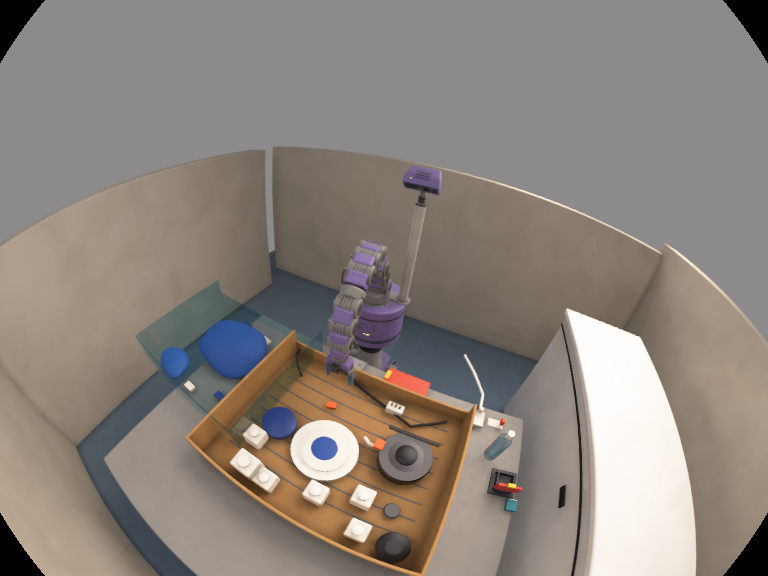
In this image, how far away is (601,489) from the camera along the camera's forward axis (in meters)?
0.504

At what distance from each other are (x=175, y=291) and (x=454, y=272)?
2550 millimetres

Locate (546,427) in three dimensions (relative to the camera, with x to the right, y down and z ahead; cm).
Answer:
(88.6, 76.1, 113.7)

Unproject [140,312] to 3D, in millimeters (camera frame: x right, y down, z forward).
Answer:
(-1937, 195, 1505)

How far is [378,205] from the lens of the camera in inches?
96.71

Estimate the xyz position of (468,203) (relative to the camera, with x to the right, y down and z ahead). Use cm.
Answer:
(71.6, -71.6, 211.9)

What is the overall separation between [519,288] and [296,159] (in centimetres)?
260.6

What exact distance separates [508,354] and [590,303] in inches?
40.25

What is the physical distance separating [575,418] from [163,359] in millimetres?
2077

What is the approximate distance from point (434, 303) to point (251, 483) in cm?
230.4

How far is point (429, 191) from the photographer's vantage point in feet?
3.562

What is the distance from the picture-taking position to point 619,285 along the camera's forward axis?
180.8cm

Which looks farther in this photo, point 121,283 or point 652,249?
point 652,249

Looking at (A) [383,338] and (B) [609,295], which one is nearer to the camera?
(A) [383,338]

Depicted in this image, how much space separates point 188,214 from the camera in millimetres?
1731

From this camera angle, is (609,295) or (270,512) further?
(609,295)

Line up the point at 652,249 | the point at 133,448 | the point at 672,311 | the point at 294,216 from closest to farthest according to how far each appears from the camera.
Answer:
the point at 133,448, the point at 672,311, the point at 652,249, the point at 294,216

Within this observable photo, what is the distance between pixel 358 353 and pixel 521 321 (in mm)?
1685

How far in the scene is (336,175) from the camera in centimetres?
246.6

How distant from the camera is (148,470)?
0.631m

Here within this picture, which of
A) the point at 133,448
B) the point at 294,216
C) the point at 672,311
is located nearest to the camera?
the point at 133,448

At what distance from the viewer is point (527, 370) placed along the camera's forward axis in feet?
7.910

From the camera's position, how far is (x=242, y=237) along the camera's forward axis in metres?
2.421
